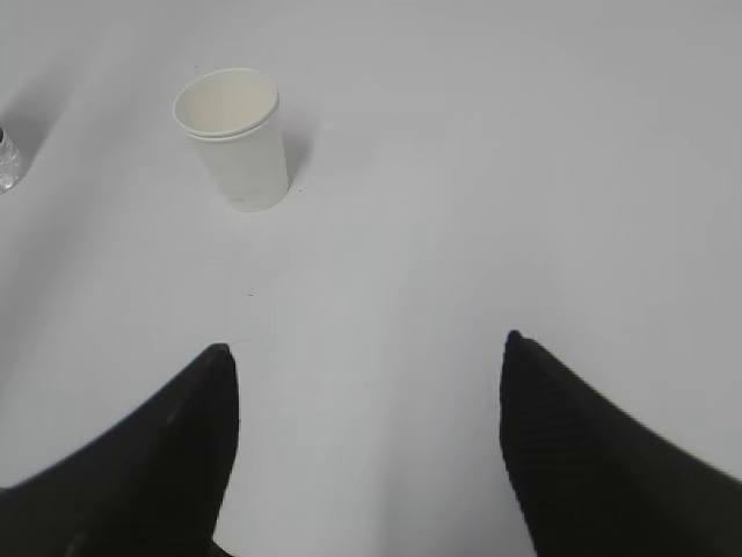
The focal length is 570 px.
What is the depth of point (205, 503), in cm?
9.7
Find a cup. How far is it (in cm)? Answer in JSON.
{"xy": [234, 138], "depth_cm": 37.6}
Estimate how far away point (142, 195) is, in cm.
46.6
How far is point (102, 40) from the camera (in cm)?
62.0
